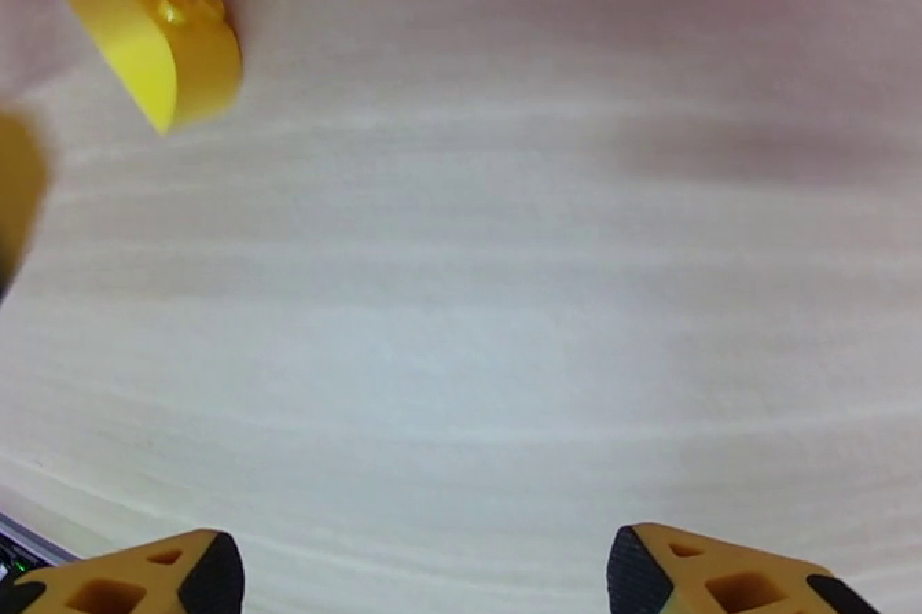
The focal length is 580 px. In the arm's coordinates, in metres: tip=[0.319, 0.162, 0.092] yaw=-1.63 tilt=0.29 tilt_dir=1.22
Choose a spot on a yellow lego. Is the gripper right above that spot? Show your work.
Yellow lego: at (164, 36)
Where the gripper would land: (507, 338)
Gap right in the image ≈ -0.079 m
Gap up in the image ≈ 0.087 m
Image right, in the arm's axes = (cos(yaw), sin(yaw)) = (cos(-1.63), sin(-1.63)) = (-0.059, -0.998)
Image up, in the arm's axes = (-sin(yaw), cos(yaw)) = (0.998, -0.059)
Move = gap right × image right + gap up × image up = -0.079 × (-0.059, -0.998) + 0.087 × (0.998, -0.059) = (0.091, 0.074) m
Target = tip + move = (0.319, 0.162) + (0.091, 0.074) = (0.410, 0.236) m
Length of the move = √(0.091² + 0.074²) = 0.117 m
Lined up (within 0.02 m)? 0.117 ≥ 0.02, so no
